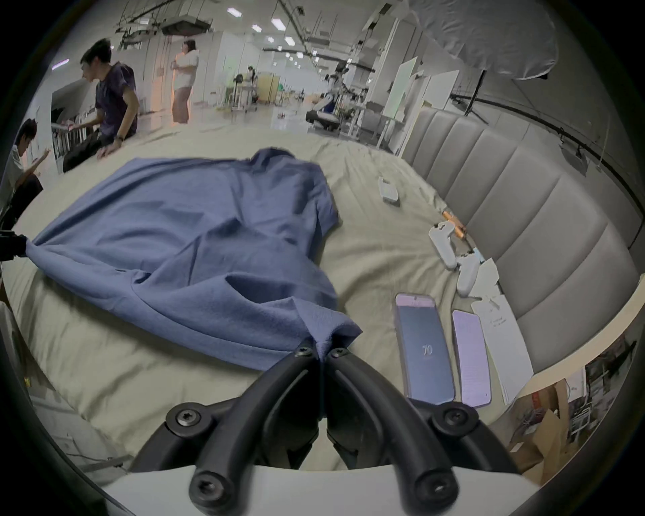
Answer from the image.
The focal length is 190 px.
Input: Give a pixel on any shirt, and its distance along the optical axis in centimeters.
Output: [195, 229], 23.8 centimeters
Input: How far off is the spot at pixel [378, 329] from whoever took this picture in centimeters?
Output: 21.7
